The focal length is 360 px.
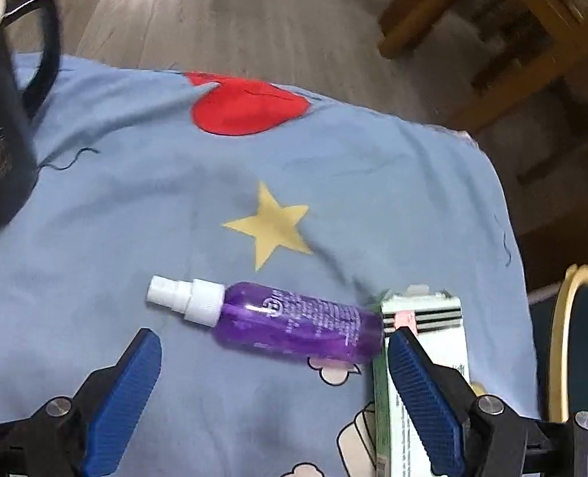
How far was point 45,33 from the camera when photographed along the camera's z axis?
0.135 m

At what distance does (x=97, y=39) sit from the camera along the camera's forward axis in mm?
498

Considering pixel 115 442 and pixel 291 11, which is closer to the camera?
pixel 115 442

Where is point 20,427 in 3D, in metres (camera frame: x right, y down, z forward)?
(-0.064, 0.045, 0.057)

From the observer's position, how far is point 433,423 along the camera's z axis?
0.252ft

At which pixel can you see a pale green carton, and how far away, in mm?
(399, 451), 175 mm

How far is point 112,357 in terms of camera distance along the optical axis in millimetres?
157

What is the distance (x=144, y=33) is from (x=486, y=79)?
3.073 feet

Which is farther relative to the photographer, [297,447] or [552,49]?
[552,49]

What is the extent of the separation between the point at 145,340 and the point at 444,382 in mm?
88

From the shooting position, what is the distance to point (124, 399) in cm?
8.1

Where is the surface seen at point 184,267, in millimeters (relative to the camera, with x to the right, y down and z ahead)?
(-60, 16, 189)

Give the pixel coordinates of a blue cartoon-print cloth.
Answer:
(139, 189)

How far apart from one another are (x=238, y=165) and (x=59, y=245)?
0.386ft

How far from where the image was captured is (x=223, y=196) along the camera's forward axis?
210 millimetres

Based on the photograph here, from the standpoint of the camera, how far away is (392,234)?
252 millimetres

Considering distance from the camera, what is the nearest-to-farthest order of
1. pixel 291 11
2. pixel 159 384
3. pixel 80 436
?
1. pixel 80 436
2. pixel 159 384
3. pixel 291 11

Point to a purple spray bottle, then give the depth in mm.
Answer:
[296,325], 176 mm

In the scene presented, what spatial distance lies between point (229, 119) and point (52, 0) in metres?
0.139

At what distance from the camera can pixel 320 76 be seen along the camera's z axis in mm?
655
